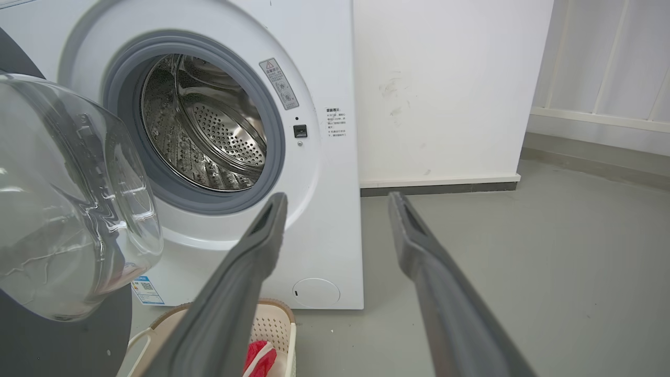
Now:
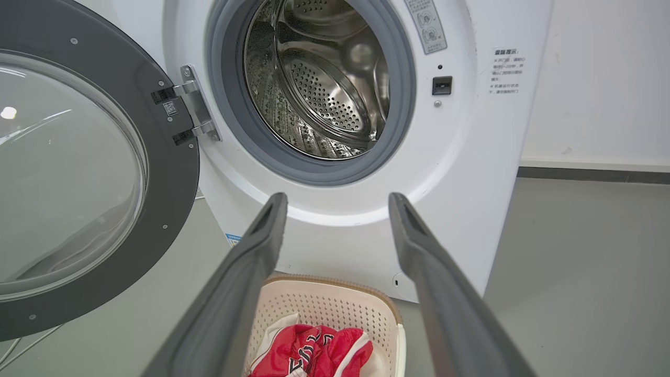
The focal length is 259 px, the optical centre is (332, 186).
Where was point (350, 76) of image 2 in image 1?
[249, 118]
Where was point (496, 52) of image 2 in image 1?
[327, 110]
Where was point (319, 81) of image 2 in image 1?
[222, 122]
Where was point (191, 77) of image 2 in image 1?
[86, 123]
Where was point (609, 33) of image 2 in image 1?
[440, 87]
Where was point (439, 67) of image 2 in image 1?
[296, 118]
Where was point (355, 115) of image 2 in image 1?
[257, 151]
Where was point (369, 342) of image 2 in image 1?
[273, 350]
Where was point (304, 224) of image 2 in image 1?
[207, 251]
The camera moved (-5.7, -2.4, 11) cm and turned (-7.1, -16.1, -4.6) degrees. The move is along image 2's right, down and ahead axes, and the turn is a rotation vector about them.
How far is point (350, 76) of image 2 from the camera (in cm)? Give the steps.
Match in image 1: (249, 118)
Lens distortion: small
Without the rotation = (249, 118) rotated by (7.1, 16.1, 4.6) degrees = (330, 83)
Parallax in x = 330 - 350 = -20 px
Pixels from centre = 330 - 332 = -2 px
Depth = (focal length × move right - pixels from centre × move ahead) / parallax = (259 × (-5.7) - (-2) × 11) / (-20) = (-1476.3 - (-22)) / (-20) = -1454.3 / (-20) = 72.7 cm
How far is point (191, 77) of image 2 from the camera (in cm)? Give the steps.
Match in image 1: (86, 123)
Lens distortion: too large to triangulate
Depth by eye ≈ 44.6 cm
